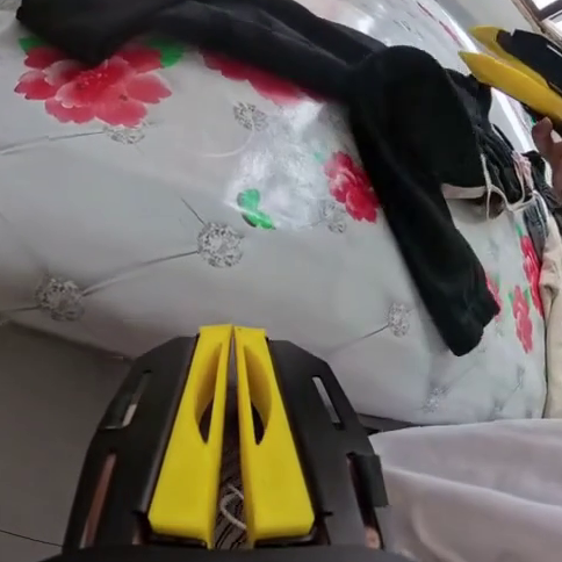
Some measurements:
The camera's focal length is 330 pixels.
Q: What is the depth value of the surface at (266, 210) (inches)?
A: ~10.8 inches
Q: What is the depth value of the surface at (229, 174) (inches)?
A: ~10.5 inches
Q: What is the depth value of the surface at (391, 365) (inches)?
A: ~12.6 inches
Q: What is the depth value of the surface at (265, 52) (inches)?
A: ~12.2 inches
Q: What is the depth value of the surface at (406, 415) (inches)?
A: ~13.5 inches
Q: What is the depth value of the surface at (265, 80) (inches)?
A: ~13.0 inches
